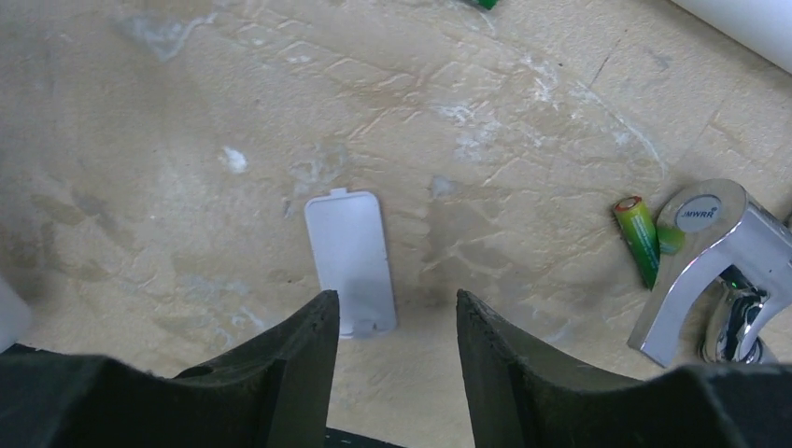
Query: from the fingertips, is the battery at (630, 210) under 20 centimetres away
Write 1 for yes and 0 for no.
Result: 1
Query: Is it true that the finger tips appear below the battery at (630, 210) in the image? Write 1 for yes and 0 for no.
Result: 1
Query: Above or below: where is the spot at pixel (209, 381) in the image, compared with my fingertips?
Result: below
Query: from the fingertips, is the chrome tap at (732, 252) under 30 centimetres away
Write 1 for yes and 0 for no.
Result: 1
